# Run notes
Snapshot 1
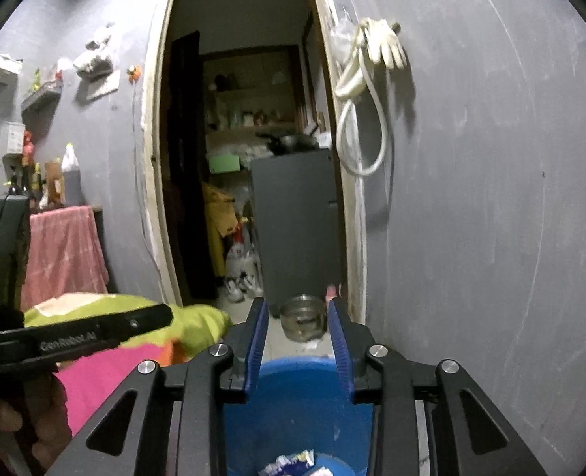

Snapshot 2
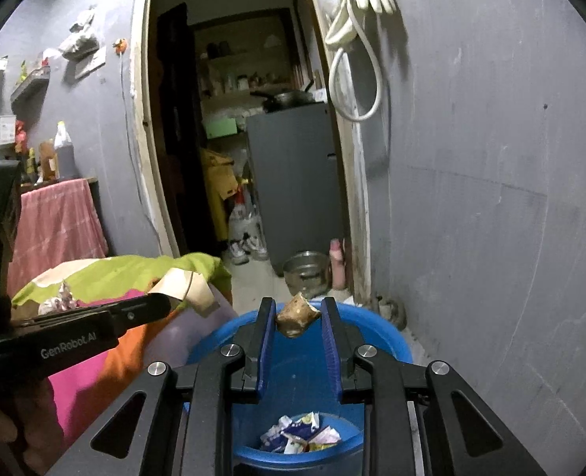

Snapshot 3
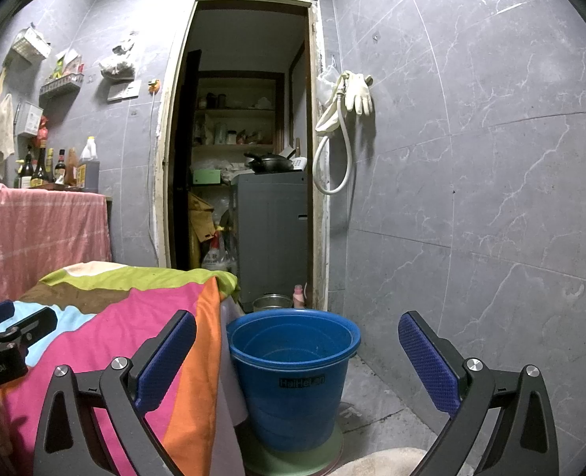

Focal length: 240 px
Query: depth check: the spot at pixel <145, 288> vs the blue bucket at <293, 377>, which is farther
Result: The spot at pixel <145, 288>
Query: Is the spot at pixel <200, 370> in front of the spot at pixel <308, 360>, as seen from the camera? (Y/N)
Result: Y
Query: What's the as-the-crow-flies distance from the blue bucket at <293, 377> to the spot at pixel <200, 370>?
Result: Approximately 15.3 cm
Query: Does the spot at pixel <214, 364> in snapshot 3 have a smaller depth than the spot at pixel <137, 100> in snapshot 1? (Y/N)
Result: Y
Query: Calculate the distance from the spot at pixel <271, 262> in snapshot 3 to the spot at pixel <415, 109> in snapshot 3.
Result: Approximately 109.1 cm
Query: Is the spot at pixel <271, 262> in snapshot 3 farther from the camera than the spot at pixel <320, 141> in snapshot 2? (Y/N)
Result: Y
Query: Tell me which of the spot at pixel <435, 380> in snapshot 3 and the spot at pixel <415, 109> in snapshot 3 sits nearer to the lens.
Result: The spot at pixel <435, 380> in snapshot 3
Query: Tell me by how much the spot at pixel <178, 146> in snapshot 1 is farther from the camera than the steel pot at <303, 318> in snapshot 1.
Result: Approximately 33.5 cm
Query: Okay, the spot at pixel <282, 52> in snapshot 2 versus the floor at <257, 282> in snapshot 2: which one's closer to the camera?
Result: The floor at <257, 282> in snapshot 2
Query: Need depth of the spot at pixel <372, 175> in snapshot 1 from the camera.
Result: Approximately 79.5 cm
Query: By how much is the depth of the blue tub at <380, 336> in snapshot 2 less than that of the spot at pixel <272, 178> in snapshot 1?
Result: 84.1 cm
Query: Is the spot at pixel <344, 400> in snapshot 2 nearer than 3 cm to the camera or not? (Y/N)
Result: N
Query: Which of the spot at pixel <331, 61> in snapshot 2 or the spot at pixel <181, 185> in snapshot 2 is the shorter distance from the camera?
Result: The spot at pixel <331, 61> in snapshot 2
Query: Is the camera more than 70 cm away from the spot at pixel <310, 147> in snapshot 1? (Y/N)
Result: Y
